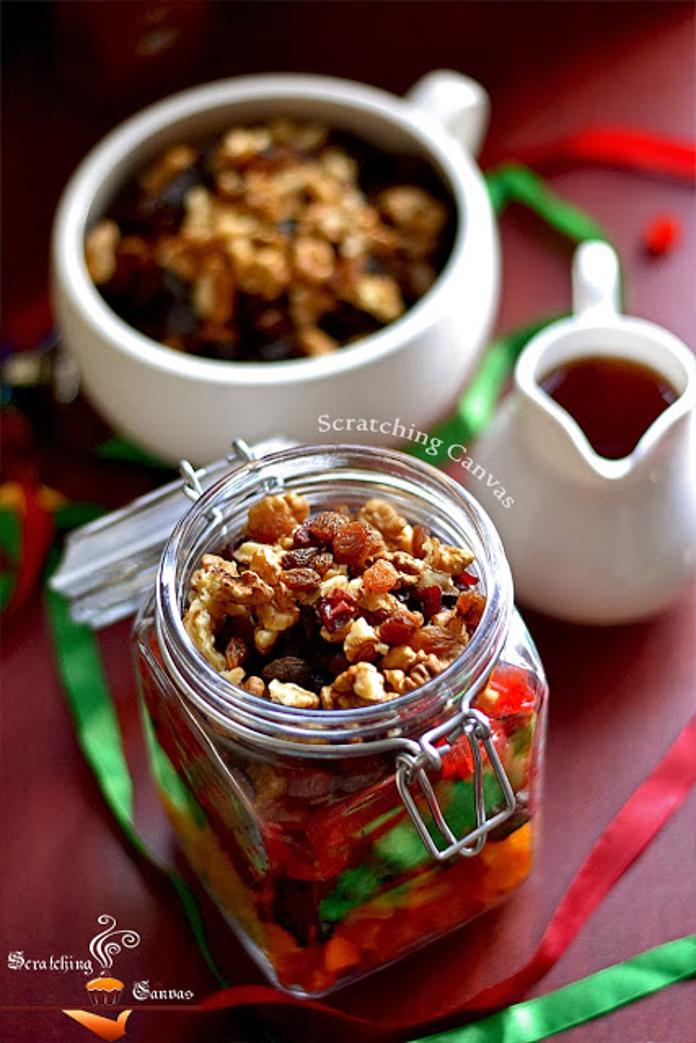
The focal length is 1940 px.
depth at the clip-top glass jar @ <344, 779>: 52.0 cm.
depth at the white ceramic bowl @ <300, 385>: 61.4 cm.
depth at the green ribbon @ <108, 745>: 62.4 cm.
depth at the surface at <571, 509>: 60.2 cm.
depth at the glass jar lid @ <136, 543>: 58.4 cm.
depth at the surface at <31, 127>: 80.5 cm.
